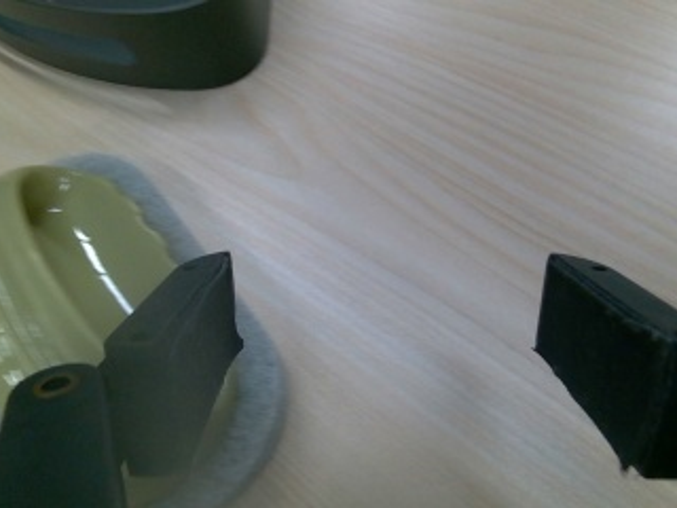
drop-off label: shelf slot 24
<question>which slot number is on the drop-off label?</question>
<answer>The drop-off label says slot 24.</answer>
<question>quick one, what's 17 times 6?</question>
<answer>102</answer>
<question>Tell me how far into the scene the dish at pixel x=34, y=255 sits, measured from the camera.</question>
<answer>12.7 centimetres.</answer>
<question>Estimate, in the real 3D scene, the distance from the dish at pixel x=34, y=255 to the surface at x=521, y=356.</question>
<answer>15.2 centimetres.</answer>
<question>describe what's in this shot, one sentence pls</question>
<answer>A glossy green dish sits on a grey felt-like mat on a light wood-grain surface, with dark gripper fingers in front and a black rounded object at the top left.</answer>
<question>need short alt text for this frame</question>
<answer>Gripper over green dish on wood surface</answer>
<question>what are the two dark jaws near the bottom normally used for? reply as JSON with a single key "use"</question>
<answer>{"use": "gripping and holding objects"}</answer>
